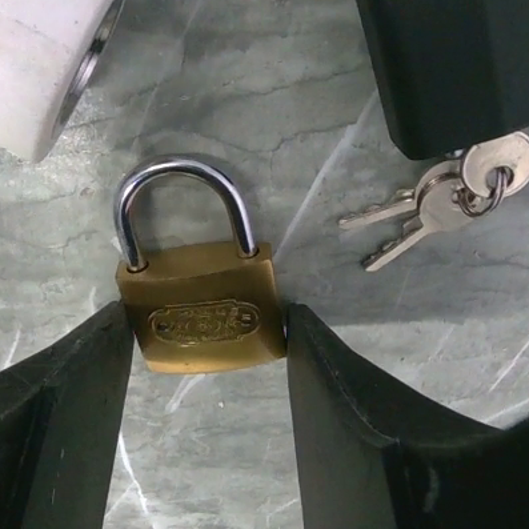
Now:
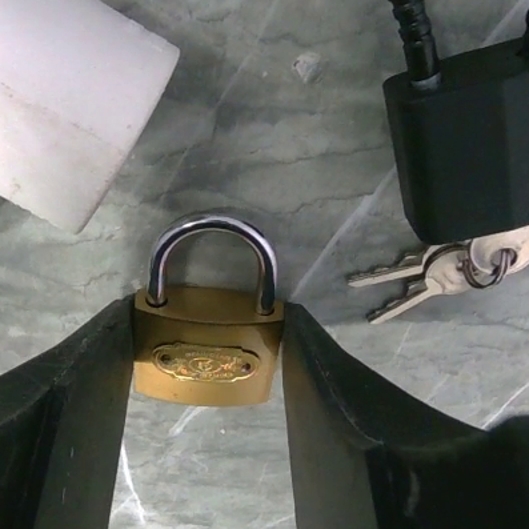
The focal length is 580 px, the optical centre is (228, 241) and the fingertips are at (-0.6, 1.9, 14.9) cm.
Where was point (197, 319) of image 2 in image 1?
[183, 275]
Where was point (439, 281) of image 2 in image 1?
[434, 217]
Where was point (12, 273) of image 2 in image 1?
out of view
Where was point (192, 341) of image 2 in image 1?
[183, 300]
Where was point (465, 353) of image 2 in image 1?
[470, 299]
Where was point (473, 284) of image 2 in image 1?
[470, 214]
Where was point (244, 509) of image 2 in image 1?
[251, 492]
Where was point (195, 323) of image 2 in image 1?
[182, 280]
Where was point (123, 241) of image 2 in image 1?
[99, 195]
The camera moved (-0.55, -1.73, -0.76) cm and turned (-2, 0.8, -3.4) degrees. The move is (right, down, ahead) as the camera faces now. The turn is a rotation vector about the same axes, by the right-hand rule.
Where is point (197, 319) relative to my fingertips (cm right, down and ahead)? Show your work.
Match in image 1: (183, 275)
Lens distortion: small
With the camera's turn undone = (183, 275) rotated by (2, -0.8, 3.4) degrees = (174, 252)
Disparity in y = 252 - 319 = -67 px
Pixels from centre = 252 - 241 = 11 px
Depth = (focal length × move down - pixels from centre × move ahead) / disparity = (580 × (-1.73) - 11 × (-0.76)) / (-67) = (-1003.4 - (-8.36)) / (-67) = -995.04 / (-67) = 14.9 cm
Right of the camera = (x - centre x) × depth / focal length = (197 - 228) × 14.9 / 580 = -0.8 cm
Down from the camera = (y - centre y) × depth / focal length = (319 - 241) × 14.9 / 580 = 2.0 cm
From the fingertips = (right, down, depth) - fingertips = (-0.8, 2.0, 14.9) - (-0.6, 1.9, 14.9) = (-0.2, 0.1, 0.0) cm
If I closed now, would that point be between the fingertips? yes
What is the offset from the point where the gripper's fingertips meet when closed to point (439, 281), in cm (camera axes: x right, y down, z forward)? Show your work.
Match in image 1: (434, 217)
Lens distortion: small
With the camera's turn undone = (434, 217) rotated by (2, -0.8, 3.4) degrees = (427, 209)
Disparity in y = 209 - 281 = -72 px
Pixels from centre = 209 - 241 = -32 px
Depth = (focal length × move down - pixels from centre × move ahead) / disparity = (580 × (-1.73) - (-32) × (-0.76)) / (-72) = (-1003.4 - 24.32) / (-72) = -1027.72 / (-72) = 14.3 cm
Right of the camera = (x - centre x) × depth / focal length = (439 - 228) × 14.3 / 580 = 5.2 cm
Down from the camera = (y - centre y) × depth / focal length = (281 - 241) × 14.3 / 580 = 1.0 cm
From the fingertips = (right, down, depth) - fingertips = (5.2, 1.0, 14.3) - (-0.6, 1.9, 14.9) = (5.8, -0.9, -0.6) cm
If I closed now, would that point be between the fingertips? no
